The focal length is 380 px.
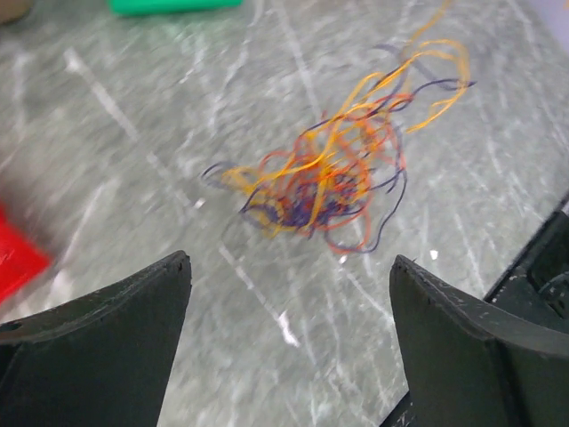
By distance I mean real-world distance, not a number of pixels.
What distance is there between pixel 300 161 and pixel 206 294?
0.15m

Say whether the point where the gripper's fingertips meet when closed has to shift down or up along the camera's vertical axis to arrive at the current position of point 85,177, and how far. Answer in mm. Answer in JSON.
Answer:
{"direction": "up", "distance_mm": 48}

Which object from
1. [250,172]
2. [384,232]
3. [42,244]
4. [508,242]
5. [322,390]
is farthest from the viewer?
[508,242]

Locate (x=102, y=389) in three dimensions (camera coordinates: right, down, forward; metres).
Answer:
(-0.040, 0.039, 0.086)

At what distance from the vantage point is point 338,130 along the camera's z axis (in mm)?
403

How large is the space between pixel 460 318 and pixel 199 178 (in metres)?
0.29

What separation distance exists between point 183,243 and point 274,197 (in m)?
0.09

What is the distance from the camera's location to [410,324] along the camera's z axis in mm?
116

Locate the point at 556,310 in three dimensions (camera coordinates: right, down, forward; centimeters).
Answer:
(31.1, 11.1, 41.8)

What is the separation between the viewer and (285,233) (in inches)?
14.08

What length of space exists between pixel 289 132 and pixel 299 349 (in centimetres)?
20.6

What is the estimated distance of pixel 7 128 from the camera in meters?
0.31

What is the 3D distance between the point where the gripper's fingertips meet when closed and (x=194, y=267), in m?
0.20

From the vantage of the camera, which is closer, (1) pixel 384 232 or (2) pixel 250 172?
(2) pixel 250 172

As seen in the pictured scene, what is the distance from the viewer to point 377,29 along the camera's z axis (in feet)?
1.50

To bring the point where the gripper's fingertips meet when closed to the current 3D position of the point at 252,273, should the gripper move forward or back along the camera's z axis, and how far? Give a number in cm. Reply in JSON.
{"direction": "forward", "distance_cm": 19.0}

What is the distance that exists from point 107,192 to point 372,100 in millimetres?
287

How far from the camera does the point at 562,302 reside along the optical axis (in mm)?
421

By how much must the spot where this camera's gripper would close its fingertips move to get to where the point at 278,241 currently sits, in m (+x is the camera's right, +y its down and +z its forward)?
(-0.007, 0.007, 0.204)

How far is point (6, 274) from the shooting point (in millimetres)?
256

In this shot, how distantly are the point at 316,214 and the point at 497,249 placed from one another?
223mm

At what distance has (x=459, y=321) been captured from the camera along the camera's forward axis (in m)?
0.08

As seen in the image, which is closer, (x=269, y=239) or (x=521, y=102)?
(x=269, y=239)

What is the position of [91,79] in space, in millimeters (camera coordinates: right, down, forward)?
(-168, -117, 343)

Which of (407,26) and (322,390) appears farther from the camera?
(407,26)

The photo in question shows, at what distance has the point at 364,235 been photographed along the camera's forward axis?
1.246 feet

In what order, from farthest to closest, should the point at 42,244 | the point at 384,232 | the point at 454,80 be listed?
the point at 454,80
the point at 384,232
the point at 42,244
